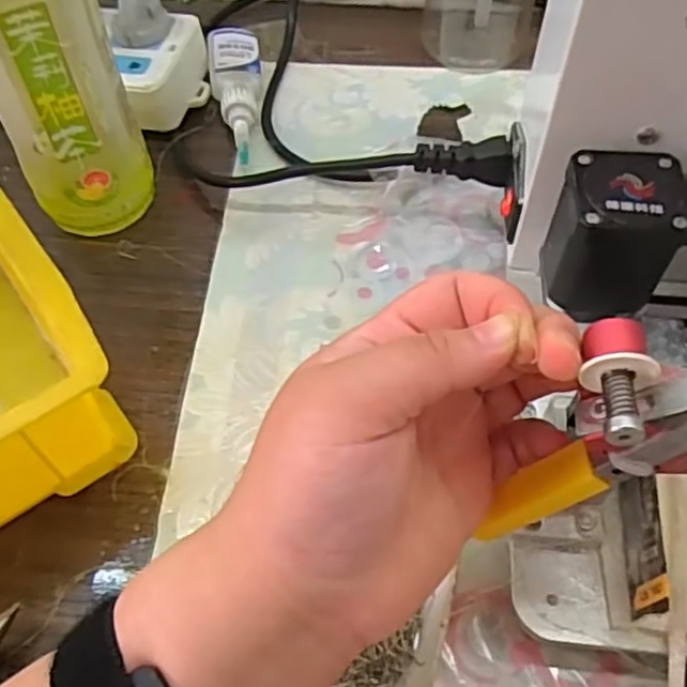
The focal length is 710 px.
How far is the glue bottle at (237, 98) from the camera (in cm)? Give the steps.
Edge pixels: (232, 27), (243, 168)
Physical size ~ 9.0 cm
Apparent size = sqrt((243 - 232)**2 + (168 - 27)**2) = 141 px
Depth = focal length * physical size / apparent size = 710 * 9.0 / 141 = 45.3 cm
